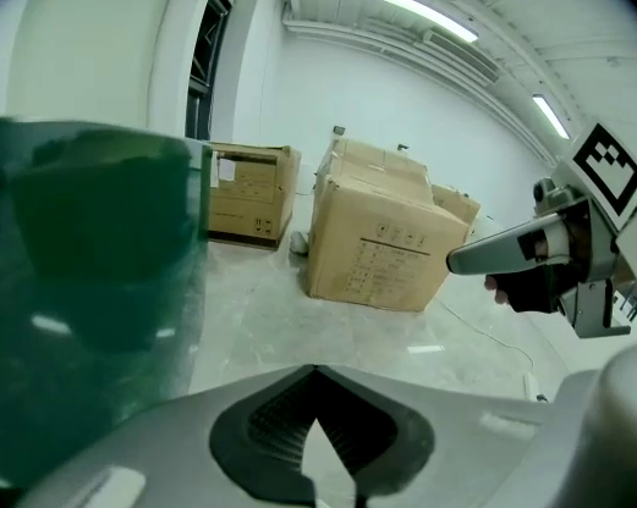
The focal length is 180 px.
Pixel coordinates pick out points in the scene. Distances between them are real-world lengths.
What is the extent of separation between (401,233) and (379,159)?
501 millimetres

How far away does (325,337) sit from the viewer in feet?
1.881

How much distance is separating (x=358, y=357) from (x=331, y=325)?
0.148 metres

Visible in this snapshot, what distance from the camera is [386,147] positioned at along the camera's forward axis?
8.660 ft

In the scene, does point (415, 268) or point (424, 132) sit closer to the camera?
point (415, 268)

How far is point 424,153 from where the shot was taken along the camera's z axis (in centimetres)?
267.1

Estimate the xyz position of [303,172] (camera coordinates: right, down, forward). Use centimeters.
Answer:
(-18.6, -106.5, 230.4)

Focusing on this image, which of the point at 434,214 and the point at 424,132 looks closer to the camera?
the point at 434,214

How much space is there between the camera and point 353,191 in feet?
1.733

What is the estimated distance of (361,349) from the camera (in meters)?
0.556

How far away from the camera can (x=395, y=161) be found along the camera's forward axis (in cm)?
87.3

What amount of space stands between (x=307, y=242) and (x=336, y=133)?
2.331 metres

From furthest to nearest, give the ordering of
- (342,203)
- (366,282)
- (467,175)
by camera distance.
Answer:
(467,175) → (366,282) → (342,203)

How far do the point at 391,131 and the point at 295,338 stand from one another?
320.7 centimetres

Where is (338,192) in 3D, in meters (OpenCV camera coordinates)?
(0.058, -0.183, 0.531)

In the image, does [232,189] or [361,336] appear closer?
[361,336]

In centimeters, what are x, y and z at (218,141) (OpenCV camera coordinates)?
(-85.8, -100.5, 135.8)

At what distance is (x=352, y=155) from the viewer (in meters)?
0.828

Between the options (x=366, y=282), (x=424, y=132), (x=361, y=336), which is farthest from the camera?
(x=424, y=132)

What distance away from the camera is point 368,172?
2.697 ft

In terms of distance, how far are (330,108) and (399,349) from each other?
3064mm

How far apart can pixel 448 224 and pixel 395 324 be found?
43.6cm

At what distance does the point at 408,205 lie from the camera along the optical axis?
0.541m
